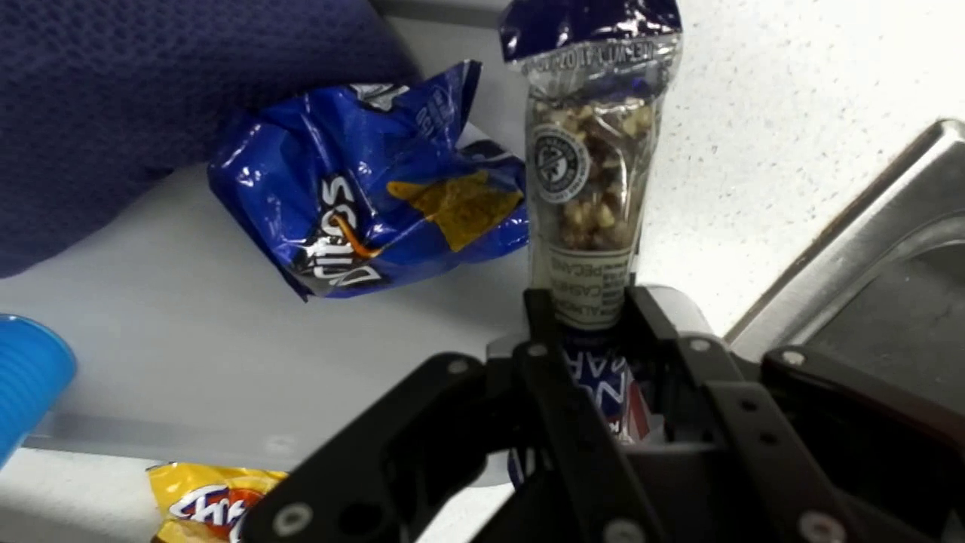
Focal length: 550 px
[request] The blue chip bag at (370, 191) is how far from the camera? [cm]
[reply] 20.8
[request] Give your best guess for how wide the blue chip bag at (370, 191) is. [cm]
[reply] 11.1
